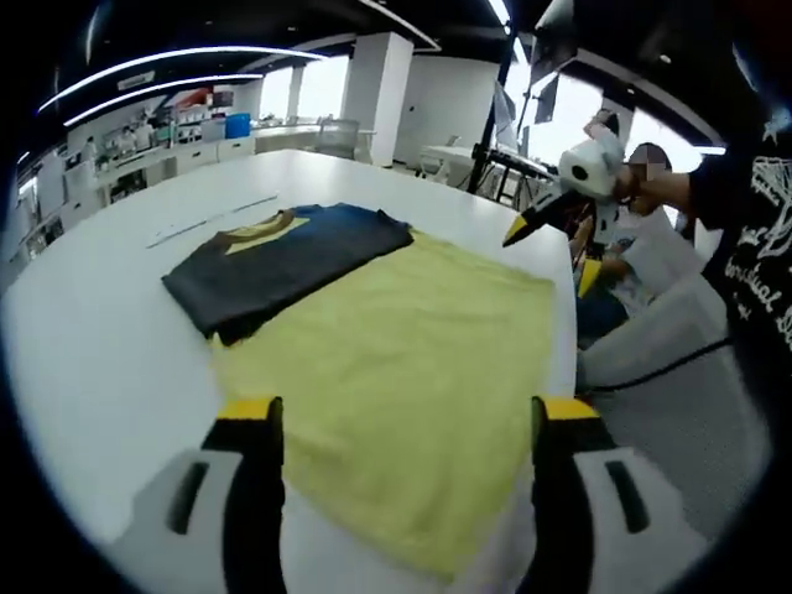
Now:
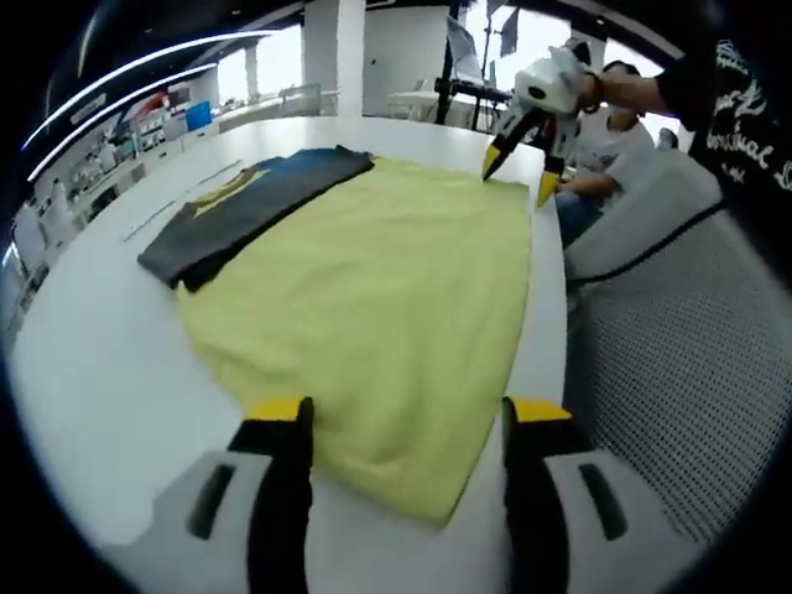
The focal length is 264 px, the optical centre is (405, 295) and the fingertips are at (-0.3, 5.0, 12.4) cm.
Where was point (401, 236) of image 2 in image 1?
[438, 333]
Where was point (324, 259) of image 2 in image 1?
[365, 346]
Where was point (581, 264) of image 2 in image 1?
[592, 372]
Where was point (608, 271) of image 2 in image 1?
[618, 383]
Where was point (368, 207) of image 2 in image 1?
[407, 291]
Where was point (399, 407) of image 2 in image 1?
[428, 496]
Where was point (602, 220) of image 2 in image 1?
[619, 330]
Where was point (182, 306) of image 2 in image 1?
[216, 358]
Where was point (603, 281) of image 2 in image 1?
[611, 392]
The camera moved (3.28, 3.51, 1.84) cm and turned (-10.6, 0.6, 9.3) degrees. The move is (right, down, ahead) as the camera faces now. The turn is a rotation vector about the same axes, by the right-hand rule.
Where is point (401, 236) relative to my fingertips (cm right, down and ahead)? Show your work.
Match in image 1: (438, 333)
Lens distortion: small
With the camera's turn undone = (438, 333) rotated by (10.6, -0.6, -9.3) degrees = (437, 279)
Shift in y = 279 − 236 = 43 px
Pixels from centre = 279 − 295 = -16 px
Depth = (focal length × move down − pixels from centre × move ahead) / shift = (264 × 3.51 − (-16) × 1.84) / 43 = (926.64 − (-29.44)) / 43 = 956.08 / 43 = 22.2 cm
Right of the camera = (x − centre x) × depth / focal length = (401 − 405) × 22.2 / 264 = -0.3 cm
Down from the camera = (y − centre y) × depth / focal length = (236 − 295) × 22.2 / 264 = -5.0 cm
Offset = (right, down, depth) − fingertips = (-0.3, -5.0, 22.2) − (-0.3, 5.0, 12.4) = (0.0, -10.0, 9.8) cm
If I closed now, would that point be between the fingertips? no
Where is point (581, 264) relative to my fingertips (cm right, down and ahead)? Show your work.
Match in image 1: (592, 372)
Lens distortion: too large to triangulate
Depth ≈ 20.9 cm
Right of the camera ≈ 16.6 cm
Down from the camera ≈ -3.0 cm
Offset = (right, down, depth) − fingertips = (16.6, -3.0, 20.9) − (-0.3, 5.0, 12.4) = (16.9, -8.0, 8.5) cm
If I closed now, would that point be between the fingertips? no
